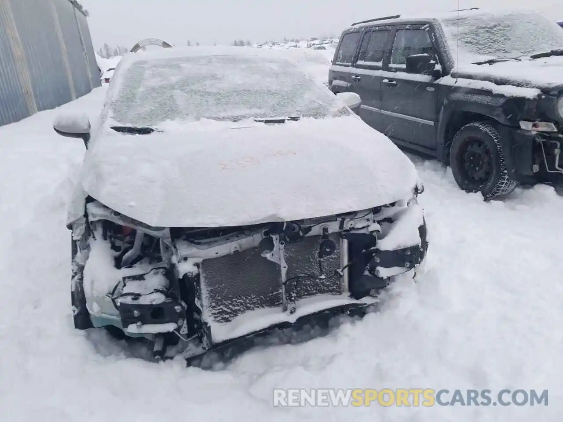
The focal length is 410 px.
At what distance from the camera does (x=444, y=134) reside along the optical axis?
16.1ft

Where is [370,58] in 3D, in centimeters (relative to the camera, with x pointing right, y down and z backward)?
(134, -231, -627)

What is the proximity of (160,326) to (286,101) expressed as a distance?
194cm

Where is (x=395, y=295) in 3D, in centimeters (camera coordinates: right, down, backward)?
(79, 58, -288)

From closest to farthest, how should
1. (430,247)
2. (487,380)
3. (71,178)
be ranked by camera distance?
(487,380) < (430,247) < (71,178)

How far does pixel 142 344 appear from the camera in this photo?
2607 millimetres

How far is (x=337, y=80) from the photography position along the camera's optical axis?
23.3ft

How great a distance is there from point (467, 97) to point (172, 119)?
3.24 metres

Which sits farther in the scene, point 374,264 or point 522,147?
point 522,147

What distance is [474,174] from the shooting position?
15.0 ft

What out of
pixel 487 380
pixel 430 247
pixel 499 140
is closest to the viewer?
pixel 487 380

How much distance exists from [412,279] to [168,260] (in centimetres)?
173

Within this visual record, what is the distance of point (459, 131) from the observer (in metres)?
4.63

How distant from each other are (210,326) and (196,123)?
136 cm

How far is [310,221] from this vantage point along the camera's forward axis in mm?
2359

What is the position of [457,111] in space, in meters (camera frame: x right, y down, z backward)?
(1.98, -1.12, -4.66)

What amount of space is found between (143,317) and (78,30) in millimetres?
22329

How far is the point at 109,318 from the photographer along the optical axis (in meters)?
2.24

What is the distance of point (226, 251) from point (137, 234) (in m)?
0.56

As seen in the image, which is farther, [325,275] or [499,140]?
[499,140]

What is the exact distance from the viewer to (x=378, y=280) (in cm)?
253

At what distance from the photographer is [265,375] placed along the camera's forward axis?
2297mm
